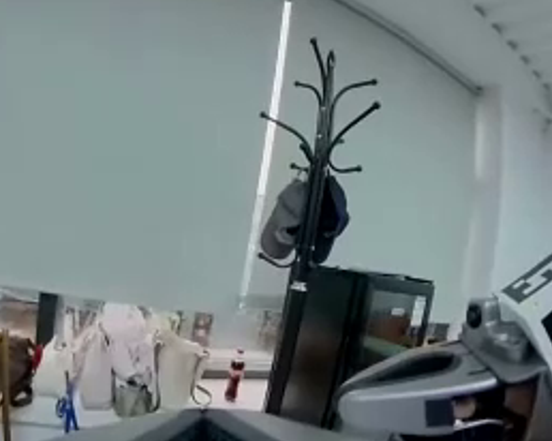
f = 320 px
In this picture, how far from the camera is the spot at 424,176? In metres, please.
Around 2.08 m.

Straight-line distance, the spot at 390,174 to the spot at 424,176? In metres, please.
approx 0.34 m

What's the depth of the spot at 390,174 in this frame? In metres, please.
About 1.91 m.

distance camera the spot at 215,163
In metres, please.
1.40 m, roughly.

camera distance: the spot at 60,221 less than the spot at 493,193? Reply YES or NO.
YES

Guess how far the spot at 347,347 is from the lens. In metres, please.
Depth: 1.01 m.

